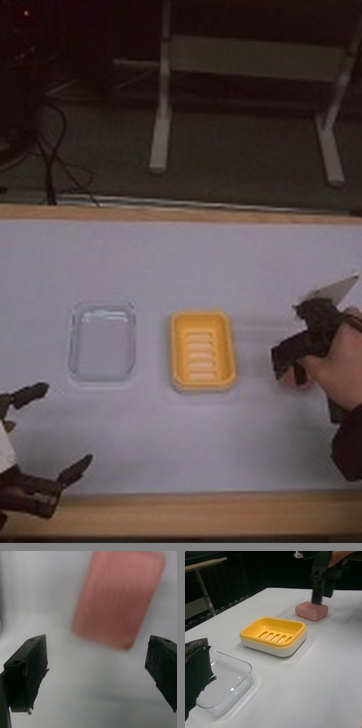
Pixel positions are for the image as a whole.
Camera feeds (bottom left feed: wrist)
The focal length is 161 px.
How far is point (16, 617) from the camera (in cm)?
15.4
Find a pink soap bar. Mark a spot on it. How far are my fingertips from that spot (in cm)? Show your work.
Where the fingertips would meet: pixel (93, 651), depth: about 11.2 cm
Pink soap bar: pixel (118, 597), depth: about 11.5 cm
Forward = object depth - fingertip depth = 11.5 - 11.2 = 0.3 cm
Right of the fingertips: about 1.8 cm
Down from the fingertips: about -3.9 cm
Straight-line distance = sqrt(forward^2 + right^2 + down^2) = sqrt(0.3^2 + 1.8^2 + (-3.9)^2) = 4.3 cm
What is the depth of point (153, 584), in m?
0.113
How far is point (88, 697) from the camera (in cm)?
16.6
